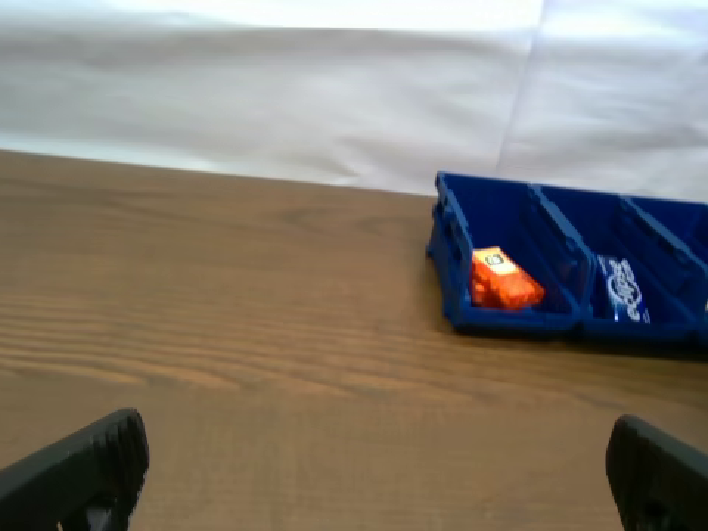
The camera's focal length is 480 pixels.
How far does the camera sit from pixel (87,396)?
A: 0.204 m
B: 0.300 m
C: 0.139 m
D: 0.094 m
B
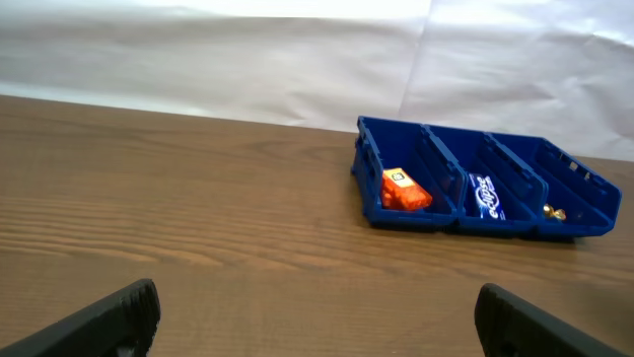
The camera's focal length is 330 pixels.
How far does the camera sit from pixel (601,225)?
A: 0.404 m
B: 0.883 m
A
